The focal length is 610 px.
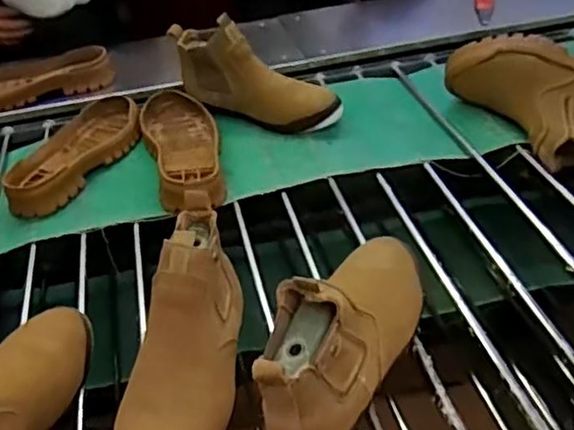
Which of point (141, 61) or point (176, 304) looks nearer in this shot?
point (176, 304)

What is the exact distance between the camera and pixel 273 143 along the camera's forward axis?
968 millimetres

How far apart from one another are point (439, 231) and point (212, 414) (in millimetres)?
779

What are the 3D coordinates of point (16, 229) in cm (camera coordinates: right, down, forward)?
(-38.3, 1.9, 84.4)

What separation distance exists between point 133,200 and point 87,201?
70mm

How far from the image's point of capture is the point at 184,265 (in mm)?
552

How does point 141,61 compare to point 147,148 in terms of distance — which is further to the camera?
point 141,61

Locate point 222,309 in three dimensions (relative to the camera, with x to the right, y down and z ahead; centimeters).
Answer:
(-6.5, 9.6, 61.1)

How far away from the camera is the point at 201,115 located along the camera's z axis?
40.98 inches

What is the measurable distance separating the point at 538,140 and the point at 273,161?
1.207 ft

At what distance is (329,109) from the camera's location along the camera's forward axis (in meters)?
0.970

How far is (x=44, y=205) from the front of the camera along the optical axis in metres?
0.845

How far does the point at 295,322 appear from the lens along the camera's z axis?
0.525 metres

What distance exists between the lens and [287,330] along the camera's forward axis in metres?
0.521

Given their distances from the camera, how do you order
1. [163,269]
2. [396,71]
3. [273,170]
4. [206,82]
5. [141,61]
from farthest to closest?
[141,61], [396,71], [206,82], [273,170], [163,269]

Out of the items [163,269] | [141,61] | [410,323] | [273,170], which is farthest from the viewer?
[141,61]

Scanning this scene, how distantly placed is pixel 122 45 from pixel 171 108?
21.46 inches

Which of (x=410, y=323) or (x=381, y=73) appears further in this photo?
(x=381, y=73)

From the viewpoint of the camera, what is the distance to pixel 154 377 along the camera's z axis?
1.775 feet

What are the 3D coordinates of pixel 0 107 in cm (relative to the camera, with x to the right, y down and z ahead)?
(-49.4, -18.5, 104.2)

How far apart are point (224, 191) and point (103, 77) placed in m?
0.394

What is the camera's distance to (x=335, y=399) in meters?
0.513

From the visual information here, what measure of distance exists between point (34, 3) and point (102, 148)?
0.423m
